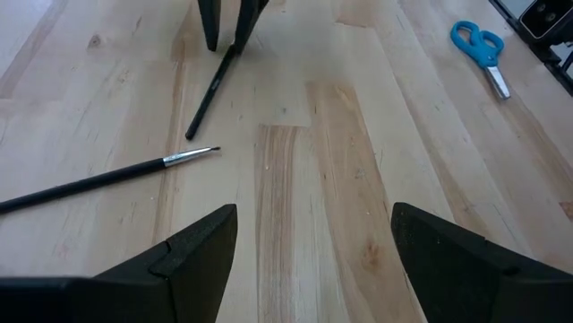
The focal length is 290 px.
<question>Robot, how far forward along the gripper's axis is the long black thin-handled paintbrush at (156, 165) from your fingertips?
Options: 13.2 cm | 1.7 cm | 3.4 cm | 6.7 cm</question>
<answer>6.7 cm</answer>
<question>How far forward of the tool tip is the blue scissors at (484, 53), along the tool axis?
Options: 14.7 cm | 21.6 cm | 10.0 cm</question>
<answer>21.6 cm</answer>
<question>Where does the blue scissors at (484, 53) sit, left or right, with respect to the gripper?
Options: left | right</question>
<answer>right</answer>
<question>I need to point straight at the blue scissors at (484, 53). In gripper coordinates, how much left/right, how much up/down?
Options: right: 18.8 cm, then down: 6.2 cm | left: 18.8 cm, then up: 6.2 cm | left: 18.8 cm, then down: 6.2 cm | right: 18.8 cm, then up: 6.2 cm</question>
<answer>right: 18.8 cm, then up: 6.2 cm</answer>
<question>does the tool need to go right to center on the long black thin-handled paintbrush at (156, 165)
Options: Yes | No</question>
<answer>No</answer>
